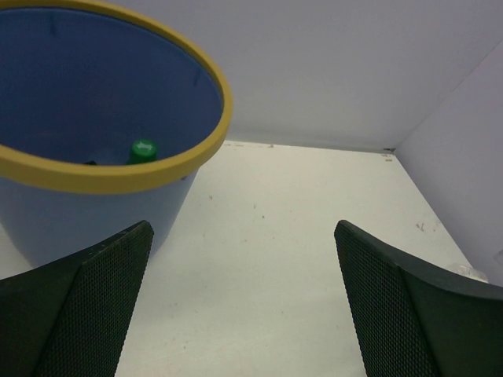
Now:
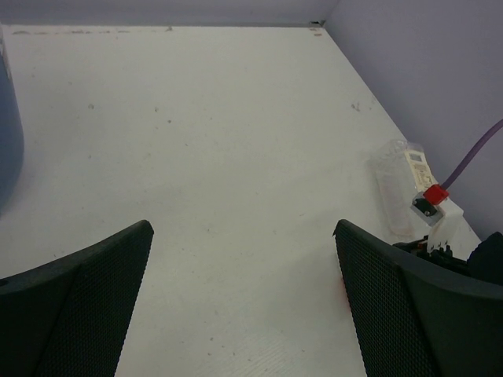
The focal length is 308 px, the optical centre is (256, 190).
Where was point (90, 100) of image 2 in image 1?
[210, 193]
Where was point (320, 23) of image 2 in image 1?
[391, 150]
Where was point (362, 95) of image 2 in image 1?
[427, 217]
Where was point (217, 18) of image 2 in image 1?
[307, 140]
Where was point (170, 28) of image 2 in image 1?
[271, 146]
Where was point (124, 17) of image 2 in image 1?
[241, 135]
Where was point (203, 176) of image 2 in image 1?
[283, 266]
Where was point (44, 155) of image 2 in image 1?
[175, 229]
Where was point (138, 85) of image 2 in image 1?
[244, 186]
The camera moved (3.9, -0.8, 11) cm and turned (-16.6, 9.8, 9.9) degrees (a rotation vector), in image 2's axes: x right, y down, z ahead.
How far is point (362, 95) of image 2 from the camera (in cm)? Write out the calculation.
Match in image 1: (427, 217)
Lens distortion: small
With the camera's turn undone = (427, 217) rotated by (16.6, -9.8, -9.9) degrees = (362, 104)
Parallax in y = 104 - 95 = 9 px, too small to triangulate
Depth by eye ≈ 73.6 cm
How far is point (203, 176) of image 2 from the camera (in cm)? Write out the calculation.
Match in image 1: (283, 266)
Lens distortion: small
With the camera's turn undone = (283, 266) rotated by (16.6, -9.8, -9.9) degrees = (235, 174)
Parallax in x = 235 - 203 = 32 px
Pixels from centre = 235 - 256 = -21 px
Depth = (focal length × move right - pixels from centre × move ahead) / parallax = (308 × 3.9 - (-21) × 11) / 32 = (1201.2 - (-231)) / 32 = 1432.2 / 32 = 44.8 cm
